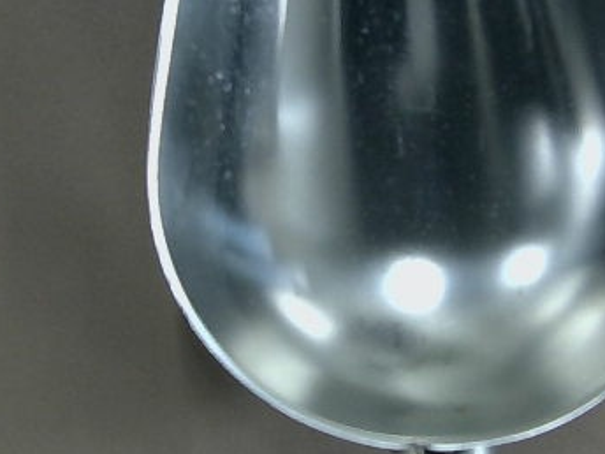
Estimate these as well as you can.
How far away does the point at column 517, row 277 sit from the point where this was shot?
16.8cm.
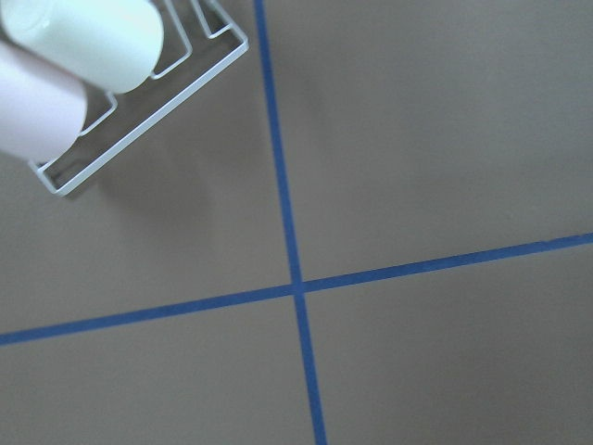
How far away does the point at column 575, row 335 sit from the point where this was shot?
38.7cm.
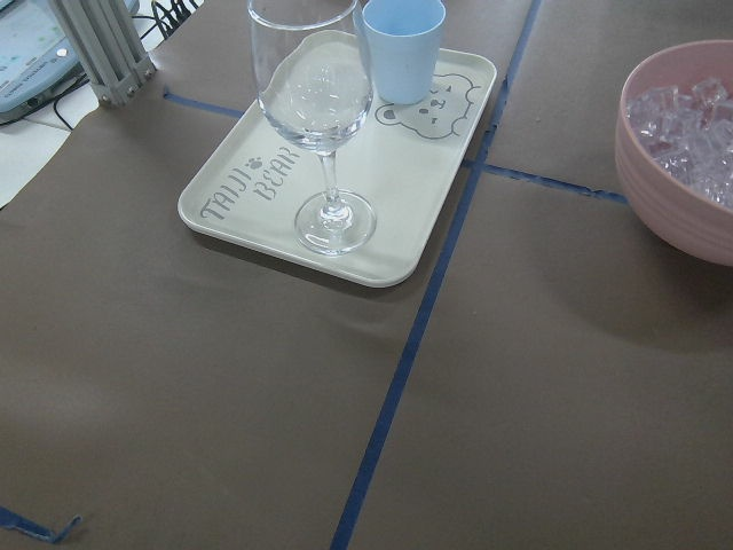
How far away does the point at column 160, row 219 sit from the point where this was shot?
47.7cm.
